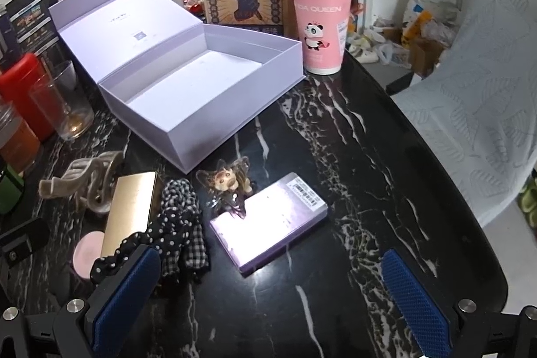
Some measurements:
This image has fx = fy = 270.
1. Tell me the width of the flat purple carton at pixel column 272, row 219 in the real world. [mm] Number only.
53
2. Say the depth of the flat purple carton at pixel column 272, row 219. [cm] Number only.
21.8
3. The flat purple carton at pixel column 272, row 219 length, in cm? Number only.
9.0
